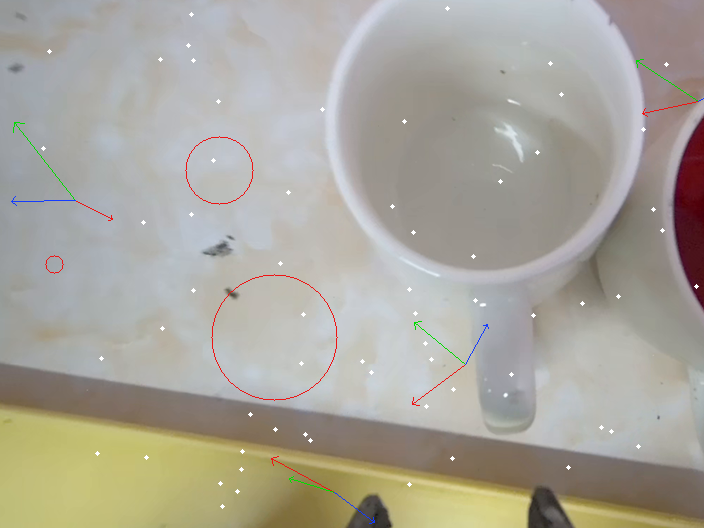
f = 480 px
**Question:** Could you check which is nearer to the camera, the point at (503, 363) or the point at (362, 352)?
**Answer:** the point at (503, 363)

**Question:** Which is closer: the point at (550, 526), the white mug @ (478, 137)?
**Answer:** the point at (550, 526)

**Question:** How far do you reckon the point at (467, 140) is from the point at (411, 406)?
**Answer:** ~10.8 cm

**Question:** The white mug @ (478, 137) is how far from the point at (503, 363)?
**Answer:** ~11.1 cm

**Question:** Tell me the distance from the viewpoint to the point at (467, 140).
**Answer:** ~20.0 cm

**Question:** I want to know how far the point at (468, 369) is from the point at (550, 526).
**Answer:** ~11.1 cm

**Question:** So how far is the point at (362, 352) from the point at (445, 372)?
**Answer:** ~3.6 cm

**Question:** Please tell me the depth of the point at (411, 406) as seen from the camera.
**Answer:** ~19.6 cm

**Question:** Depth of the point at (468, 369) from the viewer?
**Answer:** ~19.1 cm

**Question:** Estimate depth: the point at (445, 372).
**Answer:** ~19.3 cm

